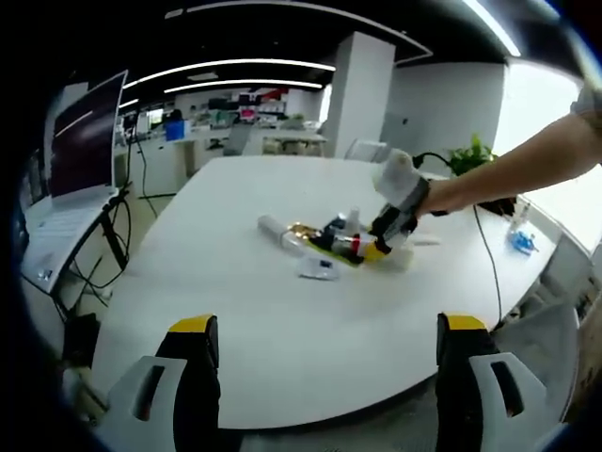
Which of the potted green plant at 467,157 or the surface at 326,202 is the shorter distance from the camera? The surface at 326,202 is nearer the lens.
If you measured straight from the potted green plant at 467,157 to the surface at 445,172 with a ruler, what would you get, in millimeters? The distance is about 1685 millimeters.
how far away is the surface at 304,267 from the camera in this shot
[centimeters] 33.5 centimeters, roughly.
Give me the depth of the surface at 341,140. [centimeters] Roughly 260.7 centimeters from the viewpoint.
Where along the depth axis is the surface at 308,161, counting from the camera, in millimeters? 1038 millimeters from the camera.
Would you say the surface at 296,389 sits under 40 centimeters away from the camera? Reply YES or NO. YES
